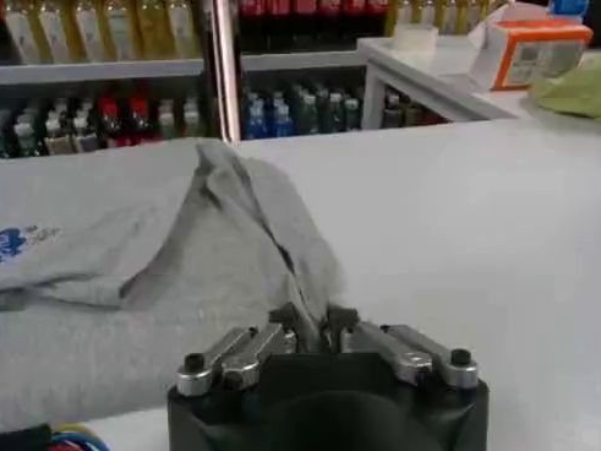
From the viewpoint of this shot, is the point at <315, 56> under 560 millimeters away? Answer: nope
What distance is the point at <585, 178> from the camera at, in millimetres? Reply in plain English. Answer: Close to 390 millimeters.
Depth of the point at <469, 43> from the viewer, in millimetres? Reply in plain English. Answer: Close to 985 millimeters.
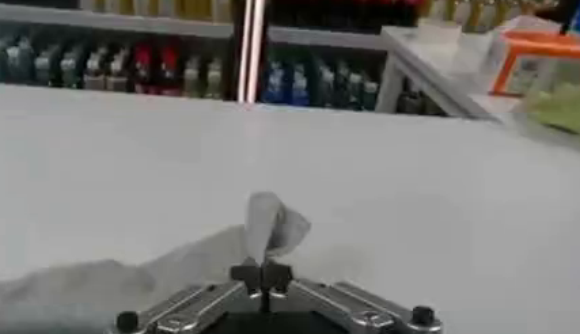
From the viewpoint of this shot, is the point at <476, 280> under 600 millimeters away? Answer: yep
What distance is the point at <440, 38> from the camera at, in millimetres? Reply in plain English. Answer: Close to 1056 millimeters.
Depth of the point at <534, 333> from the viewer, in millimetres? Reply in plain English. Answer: Close to 319 millimeters.
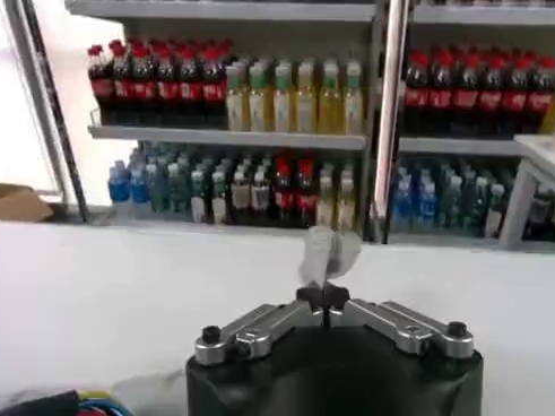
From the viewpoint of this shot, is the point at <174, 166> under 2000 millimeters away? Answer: yep
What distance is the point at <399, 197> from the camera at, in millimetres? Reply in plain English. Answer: Close to 1167 millimeters.
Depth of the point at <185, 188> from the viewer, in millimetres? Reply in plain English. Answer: Close to 1312 millimeters.
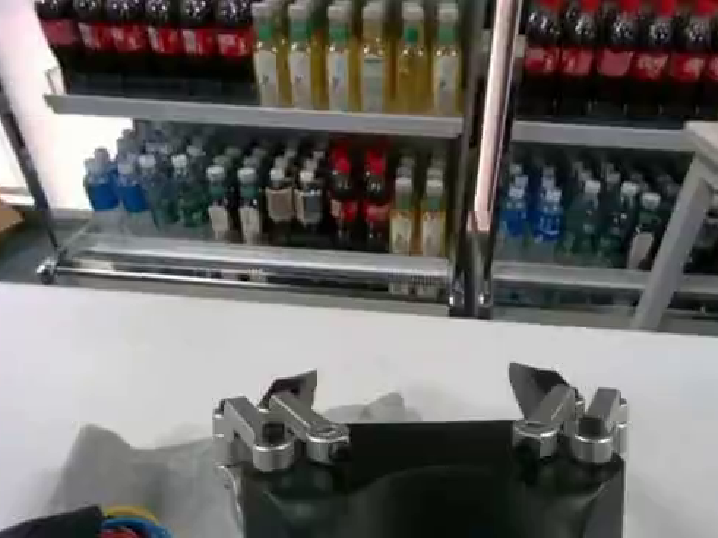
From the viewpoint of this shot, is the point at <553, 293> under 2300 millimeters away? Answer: yep
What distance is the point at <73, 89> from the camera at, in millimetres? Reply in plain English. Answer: Close to 1096 millimeters.
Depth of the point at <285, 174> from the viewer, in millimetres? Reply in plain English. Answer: Close to 1131 millimeters.
